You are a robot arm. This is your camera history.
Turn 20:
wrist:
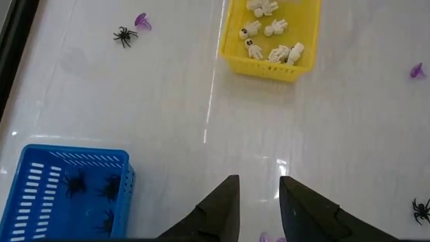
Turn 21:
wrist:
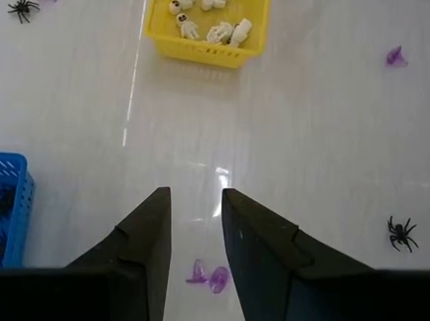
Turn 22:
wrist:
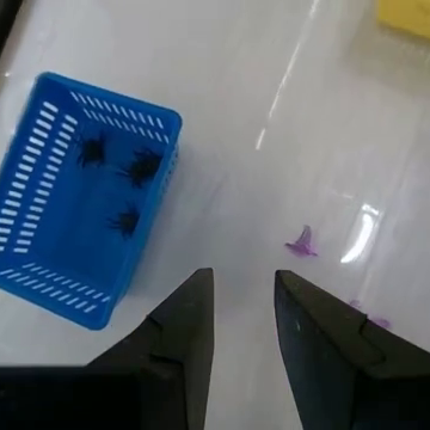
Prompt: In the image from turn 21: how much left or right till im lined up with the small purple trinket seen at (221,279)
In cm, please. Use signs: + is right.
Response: +3.8

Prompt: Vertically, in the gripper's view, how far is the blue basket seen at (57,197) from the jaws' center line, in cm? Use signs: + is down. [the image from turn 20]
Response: +10.9

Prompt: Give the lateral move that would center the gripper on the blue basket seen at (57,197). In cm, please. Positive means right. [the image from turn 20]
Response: -22.7

